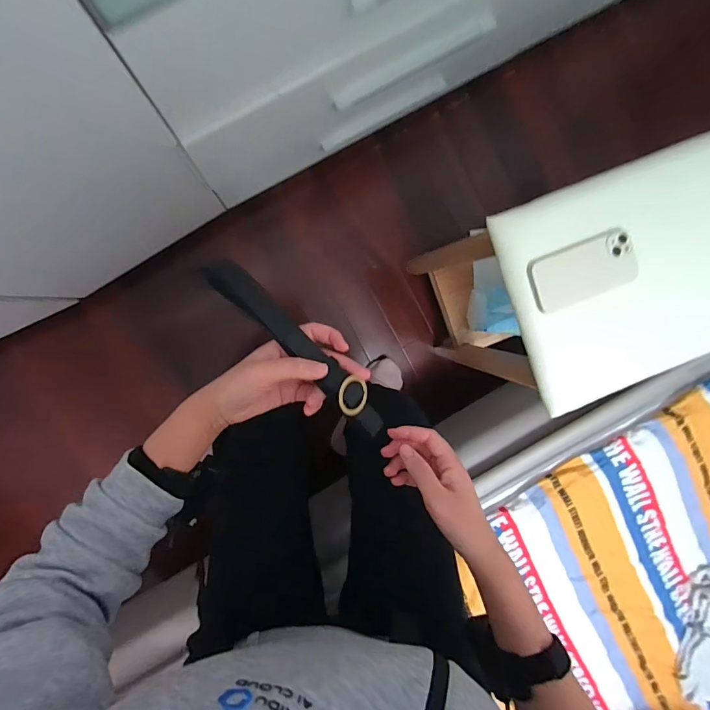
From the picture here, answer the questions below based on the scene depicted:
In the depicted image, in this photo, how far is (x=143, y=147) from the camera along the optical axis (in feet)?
2.26

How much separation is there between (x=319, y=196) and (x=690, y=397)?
881mm

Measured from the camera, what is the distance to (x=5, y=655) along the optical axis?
0.797 ft

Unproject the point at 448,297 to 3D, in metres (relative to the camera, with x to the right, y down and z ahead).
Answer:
(0.223, -0.142, 0.991)

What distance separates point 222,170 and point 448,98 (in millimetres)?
662

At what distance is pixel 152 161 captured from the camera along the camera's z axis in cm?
71.8

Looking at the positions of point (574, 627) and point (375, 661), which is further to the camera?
point (574, 627)

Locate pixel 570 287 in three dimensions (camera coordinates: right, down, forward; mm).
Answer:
(295, -95, 576)

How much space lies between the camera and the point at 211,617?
0.55m

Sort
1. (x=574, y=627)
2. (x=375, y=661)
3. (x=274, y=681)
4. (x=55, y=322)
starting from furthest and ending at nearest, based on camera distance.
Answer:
(x=55, y=322) > (x=574, y=627) > (x=375, y=661) > (x=274, y=681)

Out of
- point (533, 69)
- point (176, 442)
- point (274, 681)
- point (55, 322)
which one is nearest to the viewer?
point (274, 681)

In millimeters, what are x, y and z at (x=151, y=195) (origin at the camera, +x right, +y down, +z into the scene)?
(-398, -314, 756)

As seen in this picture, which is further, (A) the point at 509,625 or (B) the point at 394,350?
(B) the point at 394,350

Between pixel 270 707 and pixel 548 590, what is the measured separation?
687 mm

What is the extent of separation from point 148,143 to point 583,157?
3.553 ft

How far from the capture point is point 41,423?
1130 mm

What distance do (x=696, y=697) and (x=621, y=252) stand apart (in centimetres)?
89.6

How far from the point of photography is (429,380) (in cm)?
113.2

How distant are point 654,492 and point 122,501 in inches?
33.29

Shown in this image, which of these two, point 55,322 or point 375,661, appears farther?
point 55,322

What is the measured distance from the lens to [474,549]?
408 millimetres

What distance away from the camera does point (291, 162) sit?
88.0 centimetres

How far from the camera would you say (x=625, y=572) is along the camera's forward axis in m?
0.77
